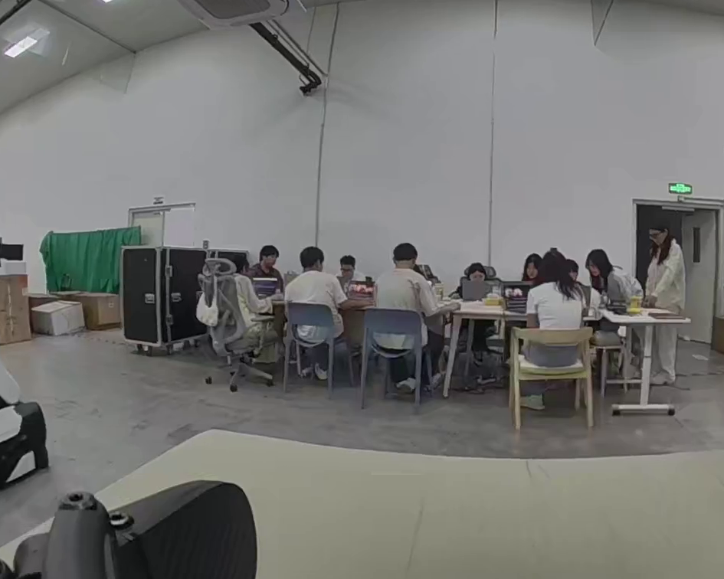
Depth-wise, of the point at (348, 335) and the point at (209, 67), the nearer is the point at (348, 335).
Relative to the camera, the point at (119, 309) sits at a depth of seven hundred eight centimetres.
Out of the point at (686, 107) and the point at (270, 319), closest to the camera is the point at (270, 319).
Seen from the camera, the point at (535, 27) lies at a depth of five hundred forty-four centimetres.
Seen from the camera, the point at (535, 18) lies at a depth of five hundred forty-three centimetres.
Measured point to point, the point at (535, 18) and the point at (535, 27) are eighteen centimetres apart.
